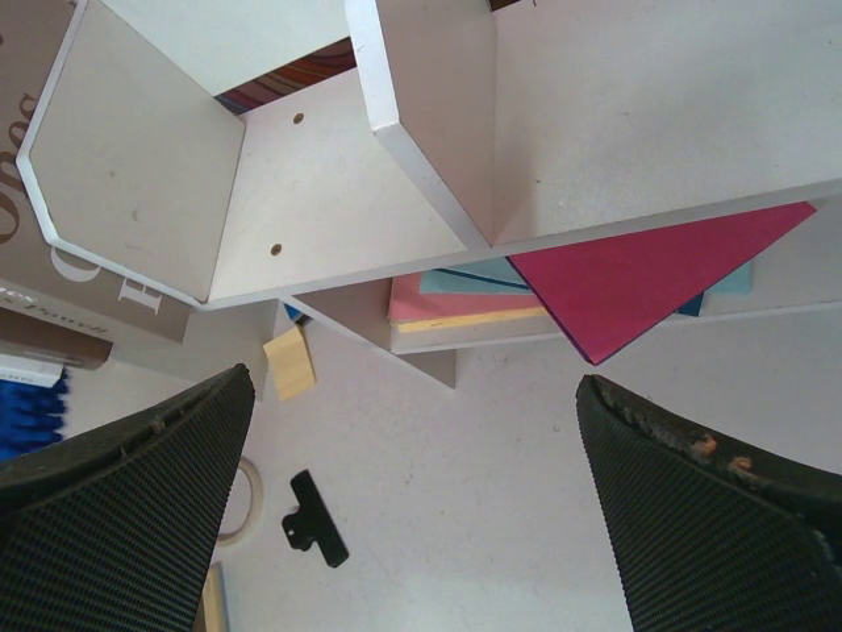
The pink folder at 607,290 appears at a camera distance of 322 mm.
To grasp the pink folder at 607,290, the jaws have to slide right.
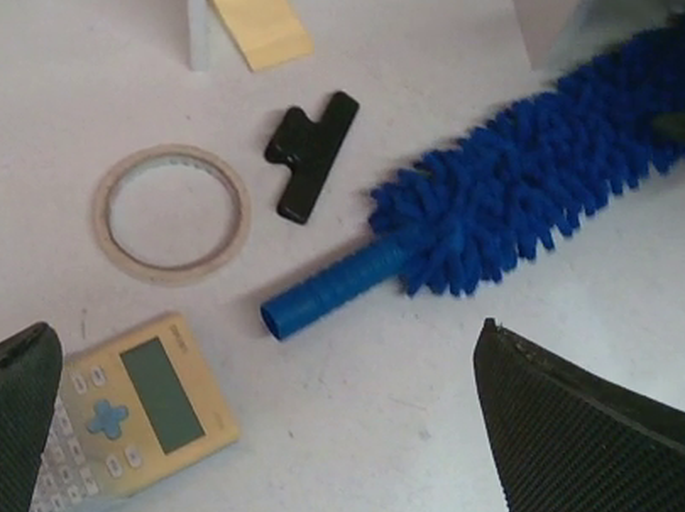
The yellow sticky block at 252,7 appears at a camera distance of 470 mm.
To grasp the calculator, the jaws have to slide left.
